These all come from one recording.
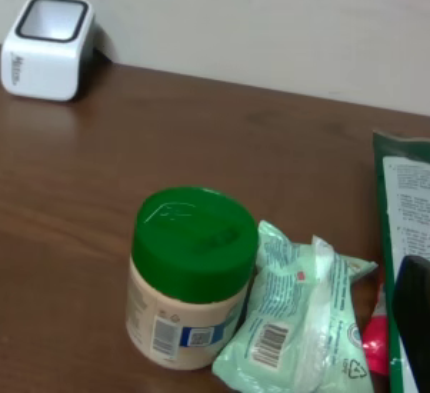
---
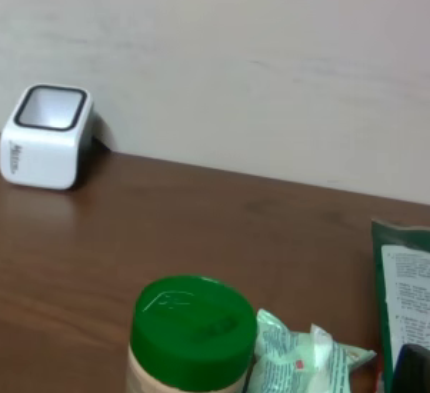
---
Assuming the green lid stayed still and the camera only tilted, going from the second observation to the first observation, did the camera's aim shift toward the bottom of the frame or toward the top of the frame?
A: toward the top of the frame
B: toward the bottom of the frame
B: toward the bottom of the frame
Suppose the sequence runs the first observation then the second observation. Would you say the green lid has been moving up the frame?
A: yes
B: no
B: no
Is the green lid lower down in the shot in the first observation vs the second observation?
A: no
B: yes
A: no
